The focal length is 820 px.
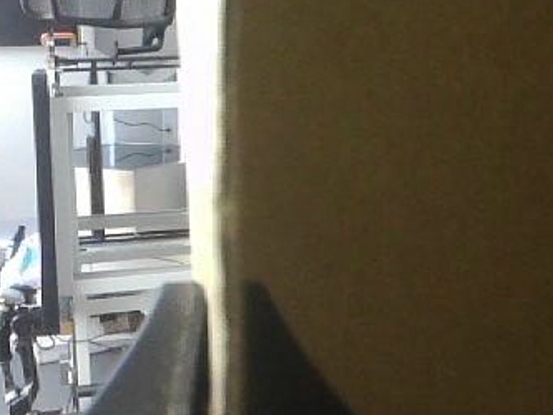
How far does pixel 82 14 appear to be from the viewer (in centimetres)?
353.5

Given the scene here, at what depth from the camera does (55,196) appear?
2011 mm

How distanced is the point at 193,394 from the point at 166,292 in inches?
0.98

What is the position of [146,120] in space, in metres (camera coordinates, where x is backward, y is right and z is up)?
(-4.163, -0.665, 0.446)

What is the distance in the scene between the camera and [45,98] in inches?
78.46

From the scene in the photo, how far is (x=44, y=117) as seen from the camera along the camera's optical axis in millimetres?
1998

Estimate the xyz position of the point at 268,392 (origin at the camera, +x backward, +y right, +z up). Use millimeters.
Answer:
(-88, -1, -19)

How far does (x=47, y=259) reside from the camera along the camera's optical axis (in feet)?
6.706

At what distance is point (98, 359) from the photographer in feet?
10.054

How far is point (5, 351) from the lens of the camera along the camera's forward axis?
2.168 m

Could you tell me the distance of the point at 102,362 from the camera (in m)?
3.061
